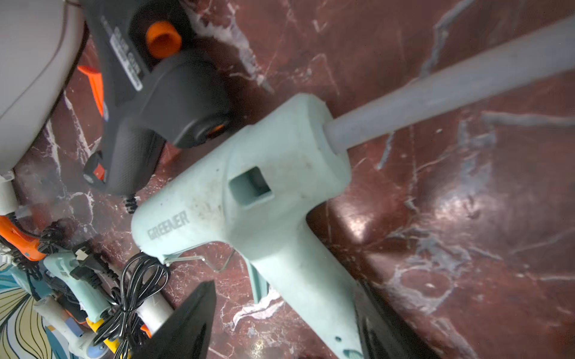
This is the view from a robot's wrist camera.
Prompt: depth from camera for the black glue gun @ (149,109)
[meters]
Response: The black glue gun @ (149,109) sits about 0.102 meters away.

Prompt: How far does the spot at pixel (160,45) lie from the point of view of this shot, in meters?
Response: I'd estimate 0.100 meters.

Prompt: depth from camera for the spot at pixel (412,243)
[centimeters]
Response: Close to 9.9 centimeters.

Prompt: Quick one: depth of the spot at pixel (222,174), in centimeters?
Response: The depth is 8.4 centimeters.

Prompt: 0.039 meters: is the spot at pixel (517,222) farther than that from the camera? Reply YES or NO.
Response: YES

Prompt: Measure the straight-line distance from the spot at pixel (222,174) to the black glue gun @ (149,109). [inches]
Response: About 2.2 inches apart.

